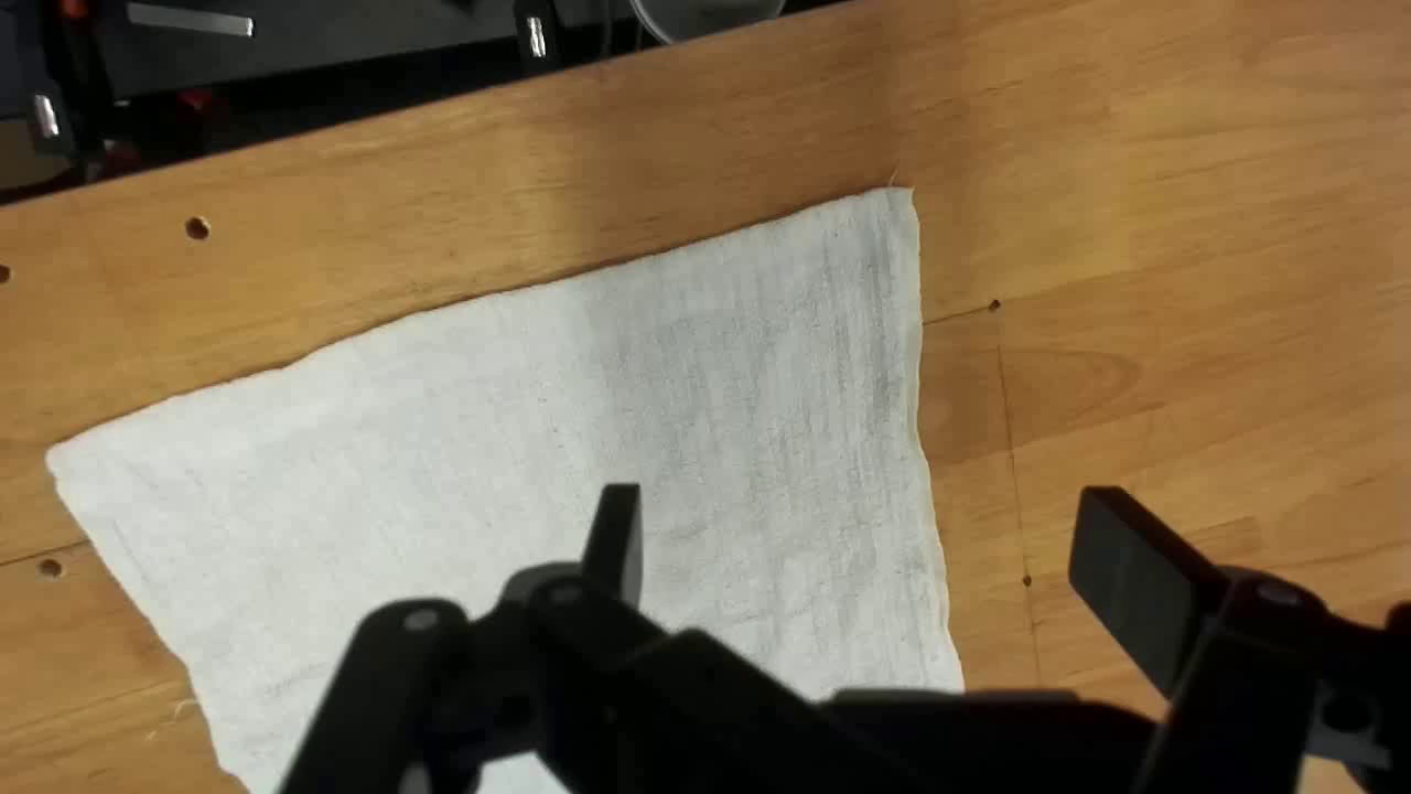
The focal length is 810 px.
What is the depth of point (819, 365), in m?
0.373
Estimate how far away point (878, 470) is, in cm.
39.3
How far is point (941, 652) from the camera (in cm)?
43.0
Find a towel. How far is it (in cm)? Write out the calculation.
Pixel: (751, 442)
Opposite edges: (105, 563), (917, 439)
Apparent size = √((917 − 105)² + (563 − 439)²) = 821 px
True size ≈ 37.5 cm
Distance = focal length × true size / apparent size = 810 × 37.5 / 821 = 37.0 cm
